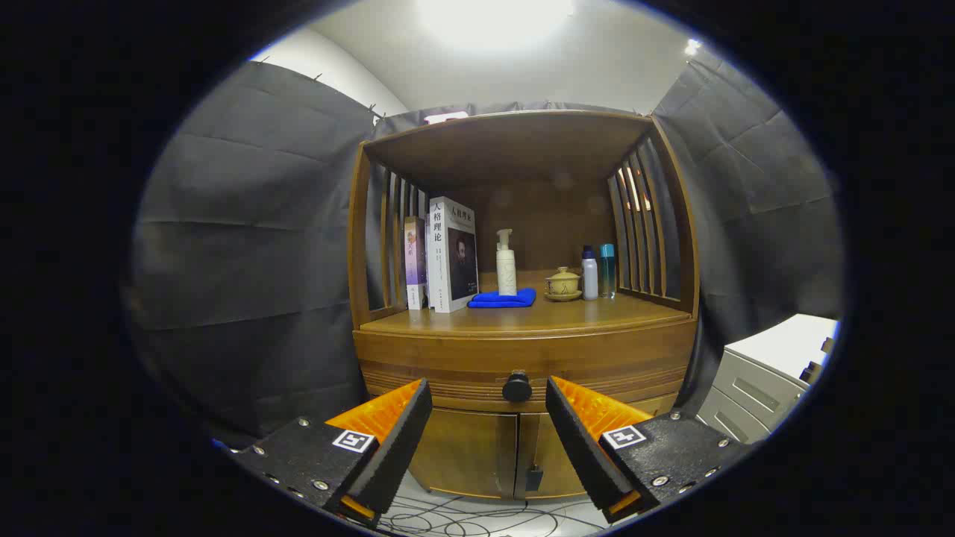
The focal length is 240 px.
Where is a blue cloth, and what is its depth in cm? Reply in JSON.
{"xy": [486, 299], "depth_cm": 51.0}
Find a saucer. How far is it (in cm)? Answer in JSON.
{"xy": [575, 295], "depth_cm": 48.9}
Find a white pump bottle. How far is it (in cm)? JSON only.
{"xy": [505, 254], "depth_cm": 53.6}
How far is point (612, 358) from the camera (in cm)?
26.1
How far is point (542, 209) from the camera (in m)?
0.62
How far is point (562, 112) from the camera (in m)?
0.29
